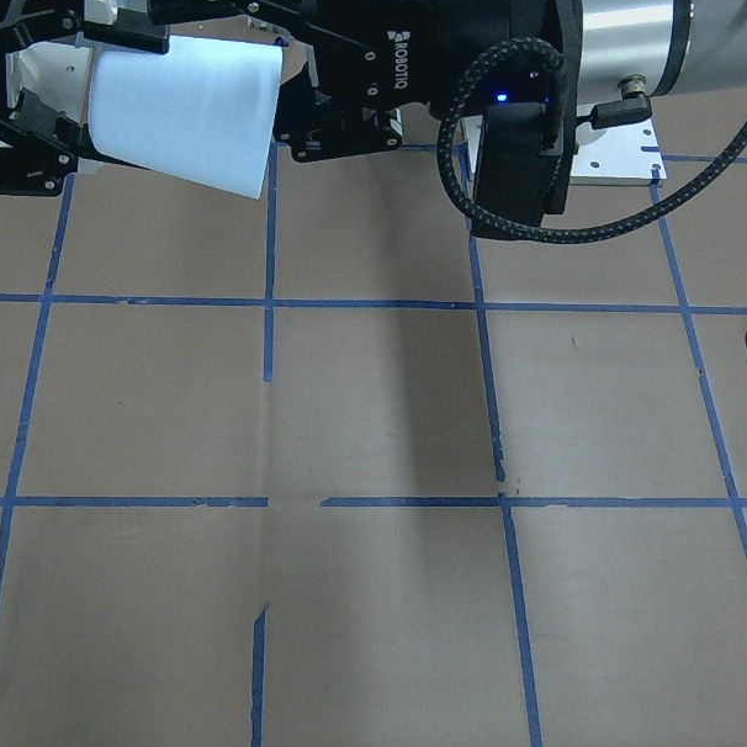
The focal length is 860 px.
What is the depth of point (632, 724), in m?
0.766
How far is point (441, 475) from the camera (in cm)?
87.4
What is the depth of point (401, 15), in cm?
36.7
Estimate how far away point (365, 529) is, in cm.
83.9
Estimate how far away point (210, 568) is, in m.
0.816
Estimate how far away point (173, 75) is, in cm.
39.5
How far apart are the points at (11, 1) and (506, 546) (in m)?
0.641
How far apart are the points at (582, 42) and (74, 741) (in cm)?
67.3
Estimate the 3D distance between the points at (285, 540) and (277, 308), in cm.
26.9
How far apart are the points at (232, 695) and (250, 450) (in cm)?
23.7
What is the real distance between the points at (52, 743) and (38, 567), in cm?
15.7
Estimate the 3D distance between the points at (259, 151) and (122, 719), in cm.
54.9
